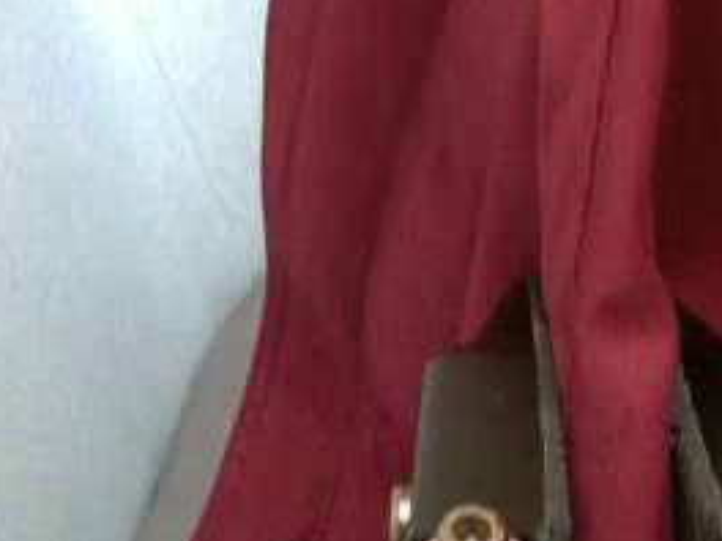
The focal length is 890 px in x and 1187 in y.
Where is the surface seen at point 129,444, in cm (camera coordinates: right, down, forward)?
(-16.6, 9.7, 67.7)

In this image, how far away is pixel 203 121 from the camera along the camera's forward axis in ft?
2.35

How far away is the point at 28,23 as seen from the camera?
60.6 centimetres

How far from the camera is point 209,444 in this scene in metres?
0.68

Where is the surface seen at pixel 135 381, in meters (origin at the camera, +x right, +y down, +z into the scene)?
(-0.163, 0.063, 0.683)

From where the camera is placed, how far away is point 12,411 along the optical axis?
0.58m

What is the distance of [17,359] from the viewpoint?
1.934ft

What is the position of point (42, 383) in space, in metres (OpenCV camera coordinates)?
(-0.202, 0.057, 0.607)

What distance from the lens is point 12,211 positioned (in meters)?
0.59

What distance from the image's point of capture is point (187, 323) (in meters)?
0.74

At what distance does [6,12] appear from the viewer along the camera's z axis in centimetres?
59.2

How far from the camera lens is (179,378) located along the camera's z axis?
72.7cm
